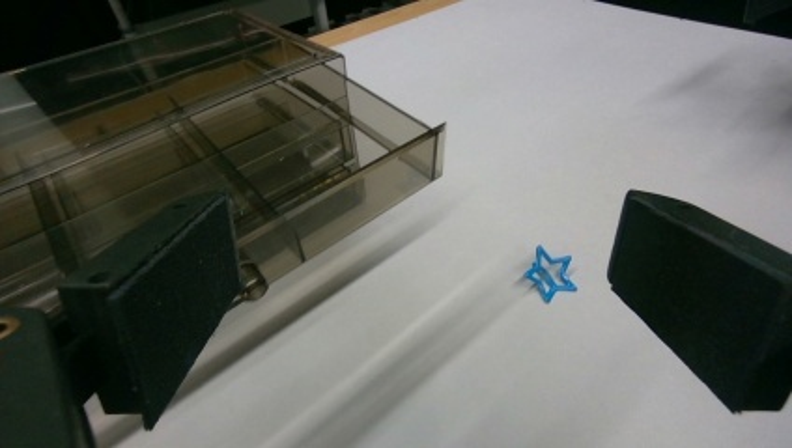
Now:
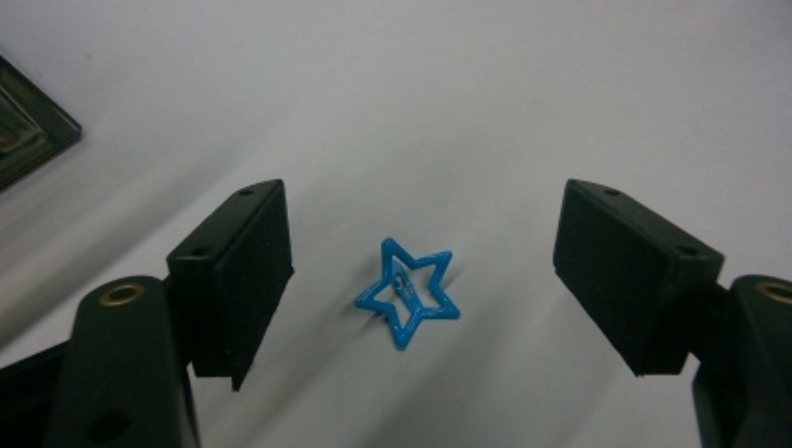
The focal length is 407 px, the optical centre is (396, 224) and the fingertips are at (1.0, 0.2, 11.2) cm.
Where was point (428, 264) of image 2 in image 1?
[558, 262]
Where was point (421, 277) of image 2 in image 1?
[555, 268]
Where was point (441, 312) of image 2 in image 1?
[567, 288]
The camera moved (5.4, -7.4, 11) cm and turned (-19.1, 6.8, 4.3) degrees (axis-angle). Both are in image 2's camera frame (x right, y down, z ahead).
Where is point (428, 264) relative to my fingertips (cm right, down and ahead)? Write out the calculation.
In image 1: (558, 262)
Lens distortion: small
Corrected for the turn = (558, 262) rotated by (19.1, -6.8, -4.3) degrees = (505, 115)
Disparity in y = 115 - 264 = -149 px
Pixels from centre = 115 - 224 = -109 px
Depth = (focal length * move down - pixels from centre * move ahead) / disparity = (407 * (-7.4) - (-109) * 11) / (-149) = (-3011.8 - (-1199)) / (-149) = -1812.8 / (-149) = 12.2 cm
Right of the camera = (x - centre x) * depth / focal length = (428 - 396) * 12.2 / 407 = 1.0 cm
Down from the camera = (y - centre y) * depth / focal length = (264 - 224) * 12.2 / 407 = 1.2 cm
From the fingertips = (right, down, depth) - fingertips = (1.0, 1.2, 12.2) - (1.0, 0.2, 11.2) = (0.0, 1.0, 1.0) cm
Between the fingers? maybe
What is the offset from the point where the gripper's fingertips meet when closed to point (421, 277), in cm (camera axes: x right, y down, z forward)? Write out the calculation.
In image 1: (555, 268)
Lens distortion: small
Corrected for the turn = (555, 268) rotated by (19.1, -6.8, -4.3) degrees = (502, 121)
Disparity in y = 121 - 277 = -156 px
Pixels from centre = 121 - 224 = -103 px
Depth = (focal length * move down - pixels from centre * move ahead) / disparity = (407 * (-7.4) - (-103) * 11) / (-156) = (-3011.8 - (-1133)) / (-156) = -1878.8 / (-156) = 12.0 cm
Right of the camera = (x - centre x) * depth / focal length = (421 - 396) * 12.0 / 407 = 0.7 cm
Down from the camera = (y - centre y) * depth / focal length = (277 - 224) * 12.0 / 407 = 1.6 cm
From the fingertips = (right, down, depth) - fingertips = (0.7, 1.6, 12.0) - (1.0, 0.2, 11.2) = (-0.3, 1.4, 0.8) cm
Between the fingers? maybe
